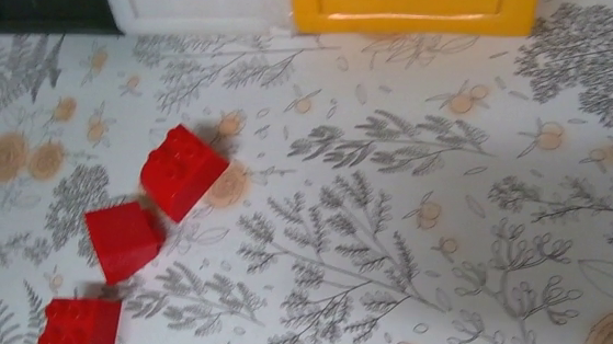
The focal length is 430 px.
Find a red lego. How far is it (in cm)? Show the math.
Position in the image: (180, 169)
Edges: (153, 200), (203, 143)
Size in pixels = sqrt((203 - 153)**2 + (200 - 143)**2) = 76 px
Real size ~ 4.4 cm
Depth = focal length * real size / size in pixels = 430 * 4.4 / 76 = 24.9 cm
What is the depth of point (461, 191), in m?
0.212
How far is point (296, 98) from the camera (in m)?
0.252
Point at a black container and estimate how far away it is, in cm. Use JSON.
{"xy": [32, 8], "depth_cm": 26.7}
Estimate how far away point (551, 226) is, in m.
0.197
